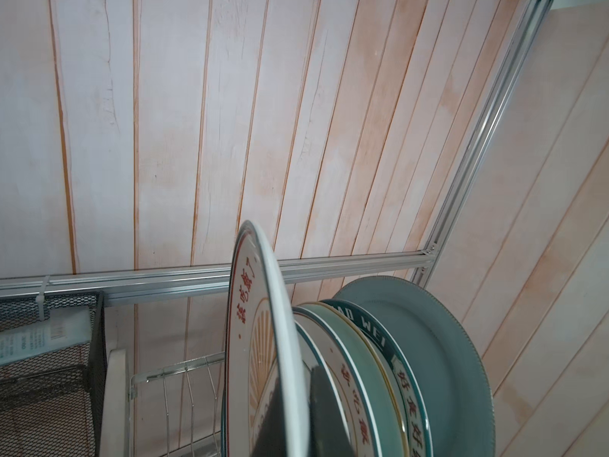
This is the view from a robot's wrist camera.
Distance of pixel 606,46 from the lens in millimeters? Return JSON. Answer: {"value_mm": 498}
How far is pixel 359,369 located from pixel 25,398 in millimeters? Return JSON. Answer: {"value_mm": 264}
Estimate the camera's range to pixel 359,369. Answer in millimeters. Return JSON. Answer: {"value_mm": 188}
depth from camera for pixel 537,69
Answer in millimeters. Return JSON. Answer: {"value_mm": 572}
